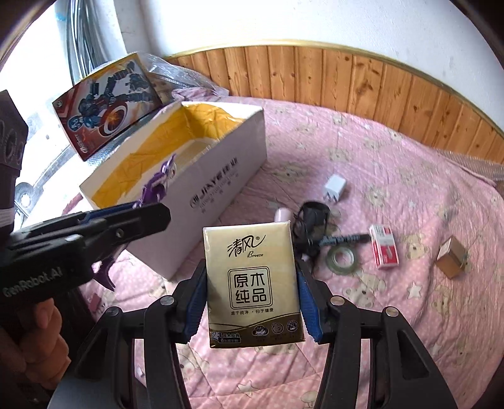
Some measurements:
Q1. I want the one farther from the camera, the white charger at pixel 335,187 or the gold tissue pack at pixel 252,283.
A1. The white charger

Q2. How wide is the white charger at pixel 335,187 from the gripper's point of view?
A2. ~34 millimetres

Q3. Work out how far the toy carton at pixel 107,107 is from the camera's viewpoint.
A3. ~540 millimetres

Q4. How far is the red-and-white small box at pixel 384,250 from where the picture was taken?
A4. ~232 millimetres

